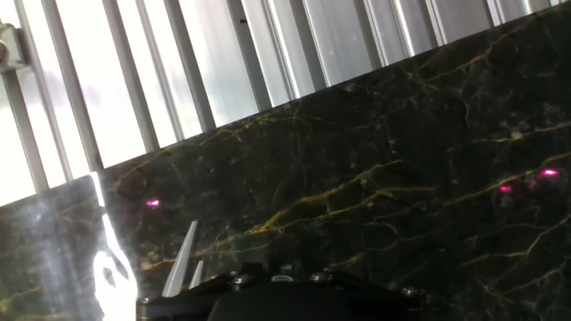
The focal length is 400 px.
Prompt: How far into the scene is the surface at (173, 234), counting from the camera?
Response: Looks like 26.6 centimeters.

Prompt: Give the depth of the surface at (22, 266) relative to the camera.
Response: It's about 26.9 centimeters away.

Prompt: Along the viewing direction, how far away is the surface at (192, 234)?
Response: Approximately 26.6 centimeters.

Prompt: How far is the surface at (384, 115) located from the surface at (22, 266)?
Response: About 26.0 centimeters apart.

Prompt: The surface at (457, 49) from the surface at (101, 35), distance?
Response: ~23.4 centimeters

